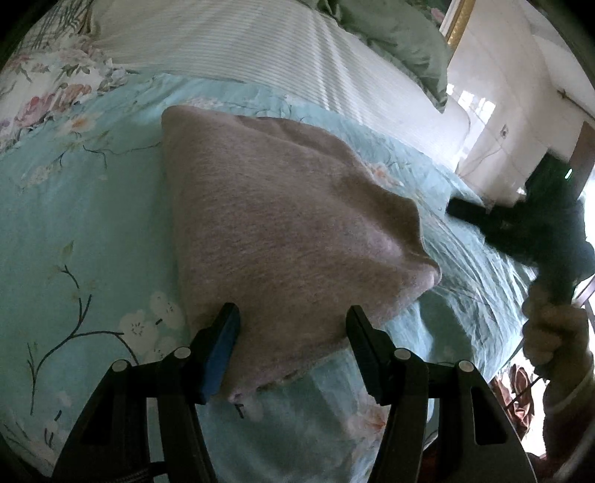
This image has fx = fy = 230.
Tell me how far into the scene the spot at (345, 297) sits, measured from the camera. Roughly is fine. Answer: About 0.14 meters.
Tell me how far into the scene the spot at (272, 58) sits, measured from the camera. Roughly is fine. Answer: About 0.43 meters.
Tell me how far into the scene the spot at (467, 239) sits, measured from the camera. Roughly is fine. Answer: About 0.36 meters.
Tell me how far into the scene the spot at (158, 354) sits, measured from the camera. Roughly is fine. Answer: About 0.10 meters.
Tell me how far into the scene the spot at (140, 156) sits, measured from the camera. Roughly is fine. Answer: About 0.21 meters.
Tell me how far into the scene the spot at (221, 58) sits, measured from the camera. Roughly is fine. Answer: About 0.40 meters.
